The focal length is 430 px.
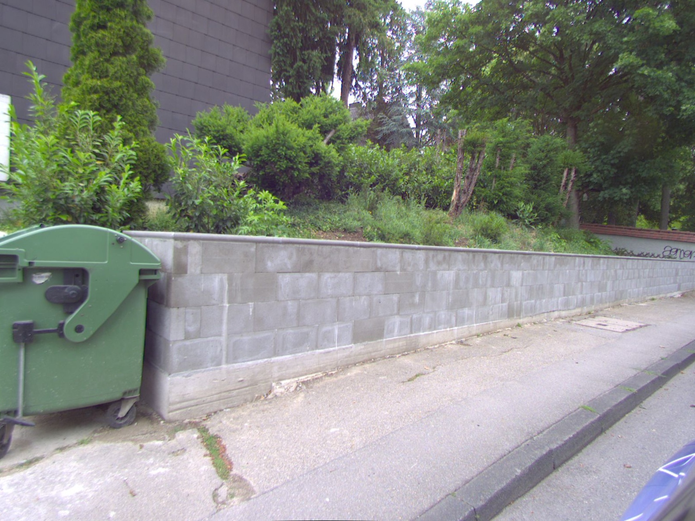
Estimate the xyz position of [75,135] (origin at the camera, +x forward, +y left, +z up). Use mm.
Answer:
(4511, 2945, 1299)

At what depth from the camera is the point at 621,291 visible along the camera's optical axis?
11.0 metres

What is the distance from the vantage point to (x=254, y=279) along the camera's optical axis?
3732 millimetres

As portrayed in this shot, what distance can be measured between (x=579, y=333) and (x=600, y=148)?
13075 mm

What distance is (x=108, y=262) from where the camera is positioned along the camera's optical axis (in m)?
2.81

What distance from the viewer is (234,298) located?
11.8 ft

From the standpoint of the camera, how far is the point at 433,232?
7.68 metres

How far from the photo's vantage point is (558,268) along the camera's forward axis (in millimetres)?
8228

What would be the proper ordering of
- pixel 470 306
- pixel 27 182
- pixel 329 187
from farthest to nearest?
pixel 329 187
pixel 470 306
pixel 27 182

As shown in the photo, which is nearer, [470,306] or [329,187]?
[470,306]

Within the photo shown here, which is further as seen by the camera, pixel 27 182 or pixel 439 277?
pixel 439 277

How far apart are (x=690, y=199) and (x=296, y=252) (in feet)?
82.6

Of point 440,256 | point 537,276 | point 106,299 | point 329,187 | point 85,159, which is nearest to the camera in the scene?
point 106,299

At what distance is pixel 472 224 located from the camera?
9.91 m

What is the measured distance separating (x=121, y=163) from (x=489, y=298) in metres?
5.23

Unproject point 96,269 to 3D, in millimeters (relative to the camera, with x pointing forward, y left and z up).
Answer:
(2793, 1675, -61)

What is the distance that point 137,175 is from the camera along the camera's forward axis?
4.75 metres

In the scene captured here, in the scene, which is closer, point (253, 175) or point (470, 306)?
point (470, 306)

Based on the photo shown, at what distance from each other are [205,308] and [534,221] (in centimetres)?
1245

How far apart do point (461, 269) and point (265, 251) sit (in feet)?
10.4

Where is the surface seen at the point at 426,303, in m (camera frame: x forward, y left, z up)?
(5.48, -0.98, -0.52)

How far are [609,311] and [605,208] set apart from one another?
52.1 feet

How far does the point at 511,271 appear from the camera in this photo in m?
6.99
